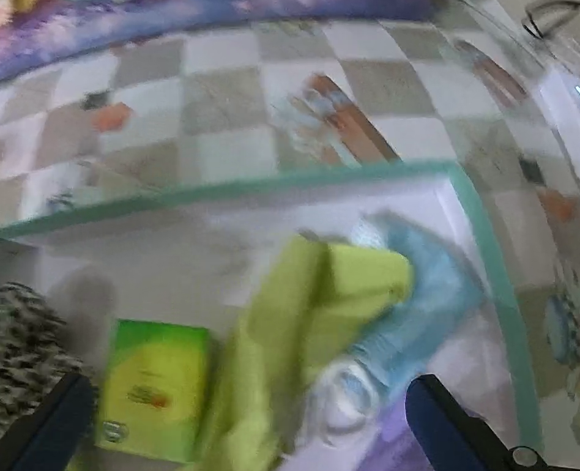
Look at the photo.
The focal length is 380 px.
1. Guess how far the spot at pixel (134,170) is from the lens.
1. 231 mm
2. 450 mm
1
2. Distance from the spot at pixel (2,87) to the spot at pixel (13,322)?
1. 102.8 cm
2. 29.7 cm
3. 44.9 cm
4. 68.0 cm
2
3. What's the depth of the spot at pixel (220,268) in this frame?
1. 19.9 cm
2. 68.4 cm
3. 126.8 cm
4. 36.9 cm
1
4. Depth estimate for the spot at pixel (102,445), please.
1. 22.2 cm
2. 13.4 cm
2
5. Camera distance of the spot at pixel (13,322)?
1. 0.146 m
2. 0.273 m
1
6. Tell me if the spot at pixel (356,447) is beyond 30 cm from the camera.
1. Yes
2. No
2
